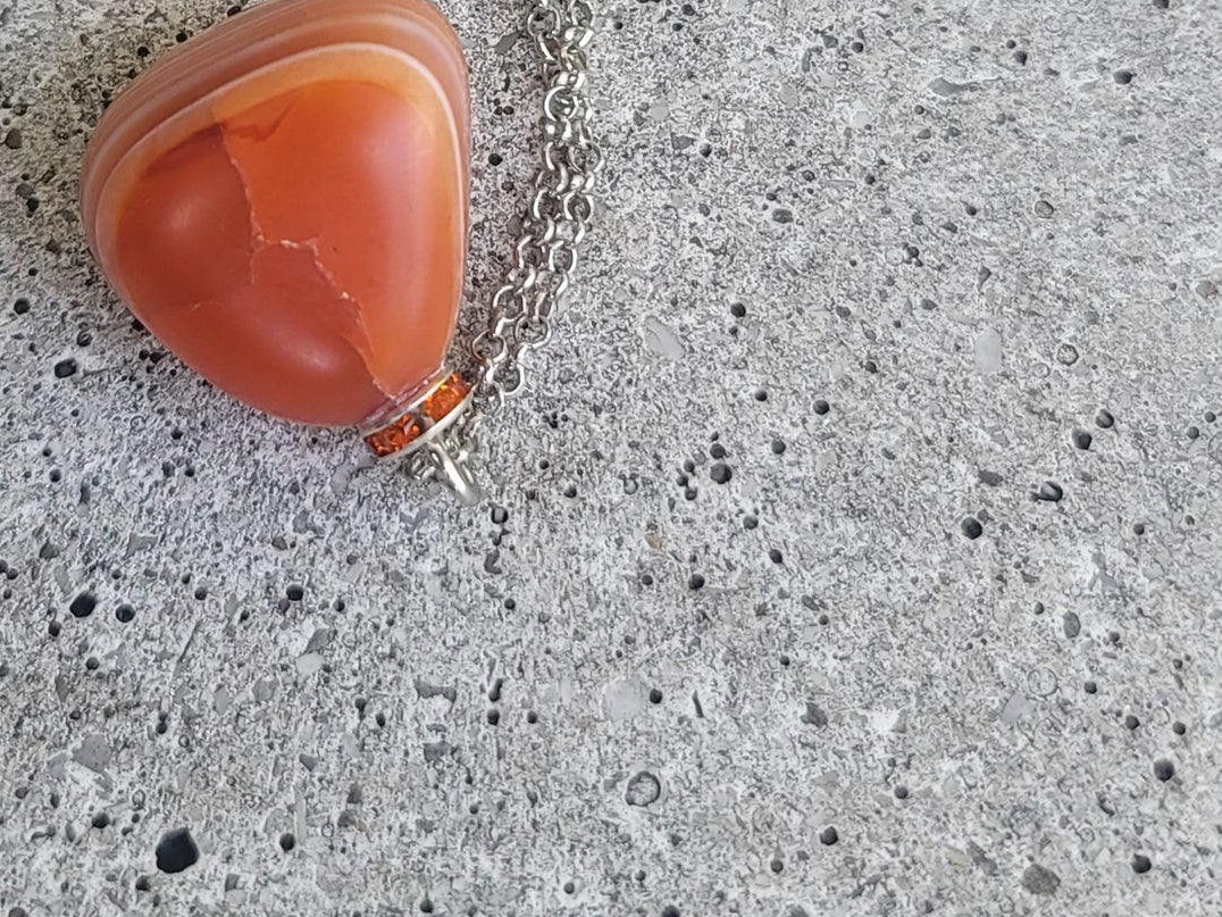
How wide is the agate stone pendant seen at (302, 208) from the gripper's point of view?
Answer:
26 millimeters
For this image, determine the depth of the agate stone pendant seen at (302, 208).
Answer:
146 millimeters
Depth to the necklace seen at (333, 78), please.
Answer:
148 millimeters
